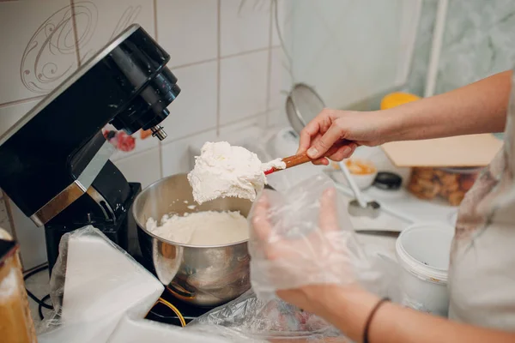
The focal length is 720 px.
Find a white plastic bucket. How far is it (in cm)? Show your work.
Position in the image: (425, 267)
Opposite edges: (424, 224), (426, 311)
Size in pixels = sqrt((426 - 424)^2 + (311 - 224)^2) = 87 px
Real size: about 15.7 cm
Distance from the camera = focal length * real size / size in pixels = 720 * 15.7 / 87 = 129.9 cm
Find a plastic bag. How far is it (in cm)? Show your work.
Position in the image: (307, 242)
Opposite edges: (249, 218), (386, 278)
Size in pixels = sqrt((386 - 249)^2 + (278 - 218)^2) = 150 px
Real size: about 21.3 cm
Distance from the camera = focal length * real size / size in pixels = 720 * 21.3 / 150 = 102.2 cm
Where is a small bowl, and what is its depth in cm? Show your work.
Position in the image: (357, 177)
Opposite edges: (332, 171), (377, 174)
Size in pixels = sqrt((377 - 332)^2 + (174 - 171)^2) = 45 px
Real size: about 10.4 cm
Distance from the camera = focal length * real size / size in pixels = 720 * 10.4 / 45 = 166.4 cm
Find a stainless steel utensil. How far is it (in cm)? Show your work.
Position in the image: (189, 260)
Opposite edges: (149, 186), (230, 299)
Size in pixels = sqrt((230 - 149)^2 + (299 - 186)^2) = 139 px
Real size: about 23.3 cm
Distance from the camera = focal length * real size / size in pixels = 720 * 23.3 / 139 = 120.7 cm
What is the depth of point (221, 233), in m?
1.374
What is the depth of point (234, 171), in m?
1.231
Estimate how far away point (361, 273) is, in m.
1.009
